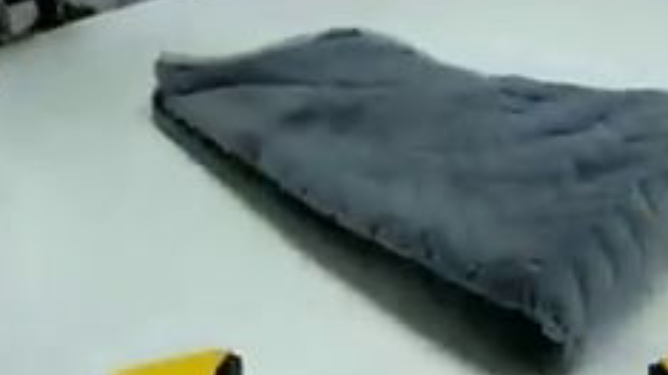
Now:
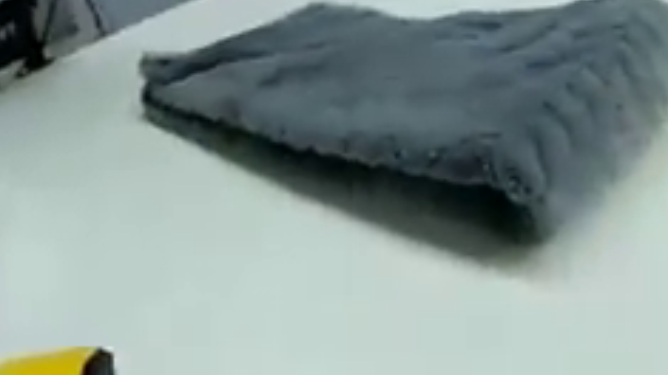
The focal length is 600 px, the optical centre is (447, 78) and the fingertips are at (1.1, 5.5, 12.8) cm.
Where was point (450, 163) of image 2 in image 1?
[487, 280]
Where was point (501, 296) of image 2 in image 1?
out of view
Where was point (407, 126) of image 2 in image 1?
[445, 222]
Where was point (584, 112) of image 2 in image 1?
[630, 239]
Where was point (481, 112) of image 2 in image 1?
[525, 221]
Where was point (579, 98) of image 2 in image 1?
[627, 223]
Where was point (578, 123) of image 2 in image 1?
[624, 253]
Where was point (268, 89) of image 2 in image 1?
[292, 130]
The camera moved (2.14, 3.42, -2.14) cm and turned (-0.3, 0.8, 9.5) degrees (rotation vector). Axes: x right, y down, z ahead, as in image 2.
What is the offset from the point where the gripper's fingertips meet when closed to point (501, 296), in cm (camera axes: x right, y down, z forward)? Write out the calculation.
Match in image 1: out of view, so can't triangulate
Depth by eye ≈ 20.3 cm
Right of the camera ≈ 1.9 cm
Down from the camera ≈ 7.8 cm
Offset = (right, down, depth) − fingertips = (1.9, 7.8, 20.3) − (1.1, 5.5, 12.8) = (0.8, 2.3, 7.5) cm
If I closed now, would that point be between the fingertips? no
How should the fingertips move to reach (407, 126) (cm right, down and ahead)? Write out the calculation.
Match in image 1: (445, 222)
Lens distortion: small
With the camera's turn undone = (445, 222) rotated by (0.3, -0.8, -9.5) degrees = (460, 218)
Parallax in y = 218 − 126 = 92 px
Pixels from centre = 218 − 78 = 140 px
Depth = (focal length × move down − pixels from centre × move ahead) / parallax = (600 × 3.42 − 140 × (-2.14)) / 92 = (2052 − (-299.6)) / 92 = 2351.6 / 92 = 25.6 cm
Right of the camera = (x − centre x) × depth / focal length = (407 − 447) × 25.6 / 600 = -1.7 cm
Down from the camera = (y − centre y) × depth / focal length = (126 − 78) × 25.6 / 600 = 2.0 cm
Offset = (right, down, depth) − fingertips = (-1.7, 2.0, 25.6) − (1.1, 5.5, 12.8) = (-2.8, -3.5, 12.8) cm
If I closed now, would that point be between the fingertips? no
